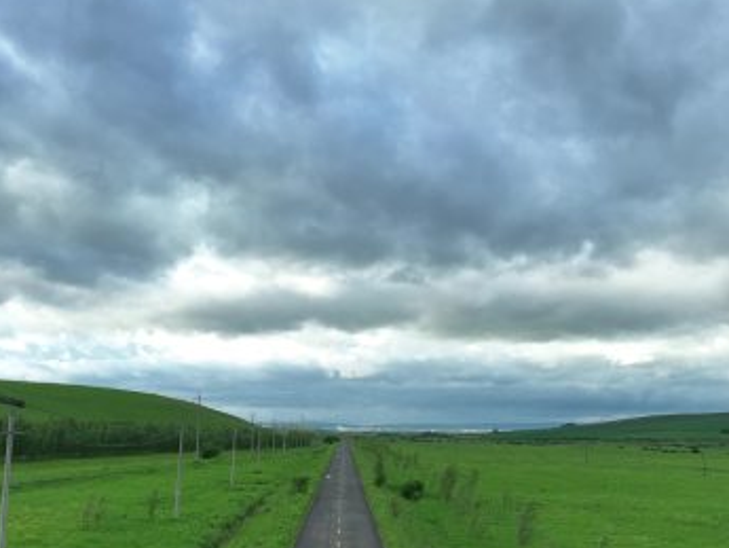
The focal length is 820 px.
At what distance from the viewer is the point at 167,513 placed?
58512mm

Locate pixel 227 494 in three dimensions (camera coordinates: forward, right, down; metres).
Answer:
(76.78, -13.02, 20.85)

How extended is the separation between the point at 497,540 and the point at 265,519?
1635cm

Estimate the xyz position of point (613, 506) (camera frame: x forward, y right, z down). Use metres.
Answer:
(76.09, 22.94, 21.57)

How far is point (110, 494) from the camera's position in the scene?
73.4 meters

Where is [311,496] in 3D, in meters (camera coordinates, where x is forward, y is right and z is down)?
(78.25, -5.13, 21.39)

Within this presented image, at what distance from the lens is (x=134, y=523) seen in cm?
5203

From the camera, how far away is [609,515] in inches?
2725

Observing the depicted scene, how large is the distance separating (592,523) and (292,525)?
958 inches

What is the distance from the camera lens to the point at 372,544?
1834 inches

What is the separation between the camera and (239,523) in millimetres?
56694

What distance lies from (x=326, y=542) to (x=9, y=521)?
71.7 ft

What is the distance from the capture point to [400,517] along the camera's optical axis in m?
59.6

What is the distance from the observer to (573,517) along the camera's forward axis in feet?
219

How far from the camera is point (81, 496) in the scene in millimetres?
71882
